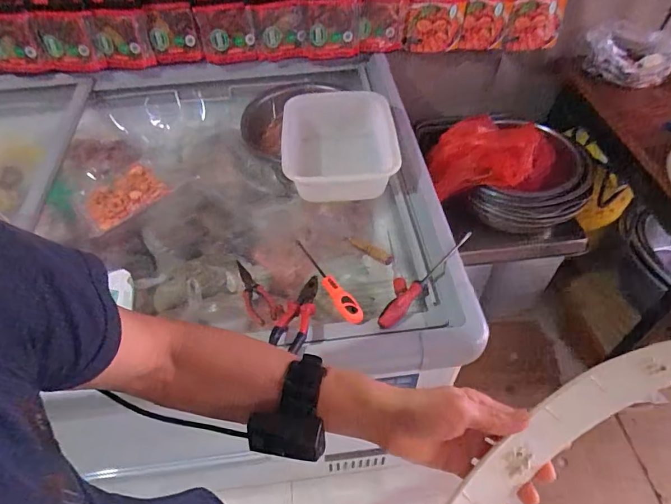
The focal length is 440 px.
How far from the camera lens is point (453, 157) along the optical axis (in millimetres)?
1202

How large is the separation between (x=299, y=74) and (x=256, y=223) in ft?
1.56

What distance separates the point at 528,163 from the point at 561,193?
0.14 metres

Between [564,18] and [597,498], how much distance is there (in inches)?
52.95

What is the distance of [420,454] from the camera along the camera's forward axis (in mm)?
422

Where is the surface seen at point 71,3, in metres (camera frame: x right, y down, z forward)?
(-0.653, -0.613, 1.099)

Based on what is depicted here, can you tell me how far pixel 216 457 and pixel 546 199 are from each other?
1.04 m

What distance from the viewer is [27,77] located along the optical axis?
1.25 metres

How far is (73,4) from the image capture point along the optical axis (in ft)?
3.61

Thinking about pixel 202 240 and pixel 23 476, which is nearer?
pixel 23 476

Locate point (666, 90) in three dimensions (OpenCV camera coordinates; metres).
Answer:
(0.919, -0.448, 1.231)

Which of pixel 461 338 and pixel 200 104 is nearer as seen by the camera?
pixel 461 338

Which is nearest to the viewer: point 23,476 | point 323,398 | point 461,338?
point 23,476

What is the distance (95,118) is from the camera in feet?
4.12

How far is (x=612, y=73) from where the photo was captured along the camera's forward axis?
1.24 metres

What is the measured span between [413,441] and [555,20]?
4.210 ft

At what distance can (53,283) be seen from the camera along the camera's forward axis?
28.3 cm

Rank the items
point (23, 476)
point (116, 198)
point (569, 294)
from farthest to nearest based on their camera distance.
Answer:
point (569, 294) > point (116, 198) > point (23, 476)

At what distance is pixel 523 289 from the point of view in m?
1.36

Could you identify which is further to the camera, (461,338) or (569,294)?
(569,294)

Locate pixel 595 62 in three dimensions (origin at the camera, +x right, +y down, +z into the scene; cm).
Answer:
(71.9, -52.4, 123.0)

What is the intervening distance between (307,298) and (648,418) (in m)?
1.21

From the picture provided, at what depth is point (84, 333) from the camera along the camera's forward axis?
1.004ft
